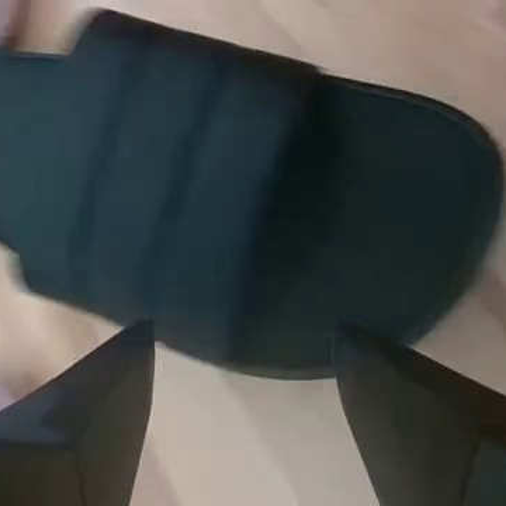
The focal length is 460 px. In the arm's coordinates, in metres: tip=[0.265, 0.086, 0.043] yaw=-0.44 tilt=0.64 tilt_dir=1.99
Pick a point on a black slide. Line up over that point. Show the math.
Black slide: pixel (211, 211)
Going straight down, the gripper lands at: (284, 324)
Offset right in the image ≈ -0.014 m
Offset up in the image ≈ 0.031 m
Image right, in the arm's axes = (cos(yaw), sin(yaw)) = (cos(-0.44), sin(-0.44)) = (0.905, -0.426)
Image up, in the arm's axes = (-sin(yaw), cos(yaw)) = (0.426, 0.905)
Move = offset right * image right + offset up * image up = -0.014 * (0.905, -0.426) + 0.031 * (0.426, 0.905) = (0.001, 0.034) m
Target = tip + move = (0.265, 0.086) + (0.001, 0.034) = (0.266, 0.120) m
Length of the move = sqrt(0.001^2 + 0.034^2) = 0.034 m
Lined up already (within 0.02 m)? 0.034 >= 0.02, so no
